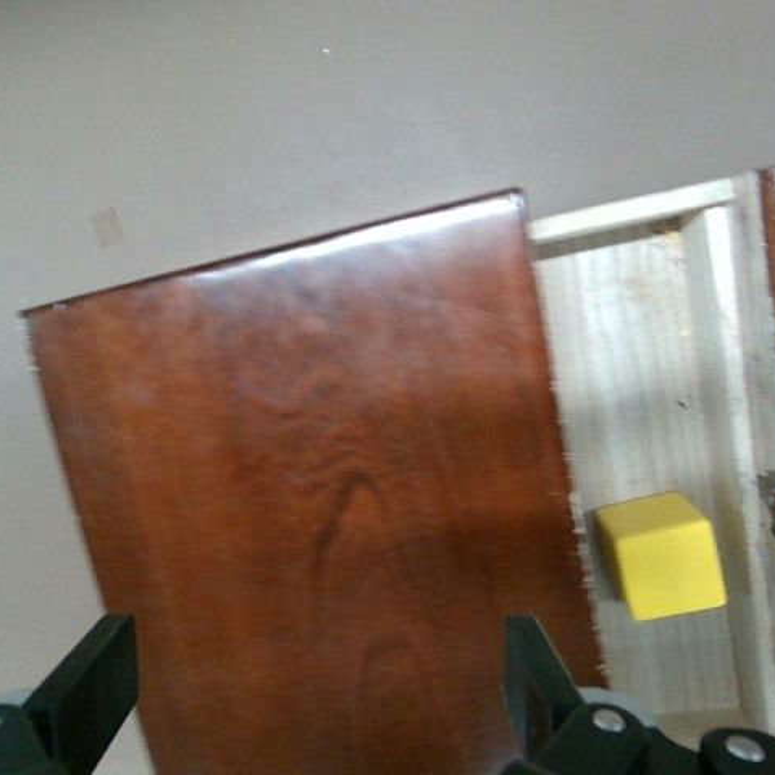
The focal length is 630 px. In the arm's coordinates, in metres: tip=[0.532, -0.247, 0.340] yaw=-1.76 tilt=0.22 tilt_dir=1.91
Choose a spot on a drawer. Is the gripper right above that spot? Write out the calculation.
Drawer: at (645, 356)
Going straight down, the gripper lands at: (394, 467)
Error right in the image ≈ 0.137 m
Error up in the image ≈ 0.039 m
Image right, in the arm's axes = (cos(yaw), sin(yaw)) = (cos(-1.76), sin(-1.76)) = (-0.188, -0.982)
Image up, in the arm's axes = (-sin(yaw), cos(yaw)) = (0.982, -0.188)
Move = error right × image right + error up × image up = 0.137 × (-0.188, -0.982) + 0.039 × (0.982, -0.188) = (0.013, -0.142) m
Target = tip + move = (0.532, -0.247) + (0.013, -0.142) = (0.545, -0.389) m
Length of the move = √(0.013² + (-0.142)²) = 0.143 m
Lined up (within 0.02 m)? 0.143 ≥ 0.02, so no
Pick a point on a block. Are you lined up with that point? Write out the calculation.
Block: at (661, 554)
Going straight down, the gripper lands at: (394, 467)
Error right in the image ≈ 0.135 m
Error up in the image ≈ -0.055 m
Image right, in the arm's axes = (cos(yaw), sin(yaw)) = (cos(-1.76), sin(-1.76)) = (-0.188, -0.982)
Image up, in the arm's axes = (-sin(yaw), cos(yaw)) = (0.982, -0.188)
Move = error right × image right + error up × image up = 0.135 × (-0.188, -0.982) + (-0.055) × (0.982, -0.188) = (-0.079, -0.122) m
Target = tip + move = (0.532, -0.247) + (-0.079, -0.122) = (0.453, -0.369) m
Length of the move = √((-0.079)² + (-0.122)²) = 0.145 m
Lined up (within 0.02 m)? 0.145 ≥ 0.02, so no
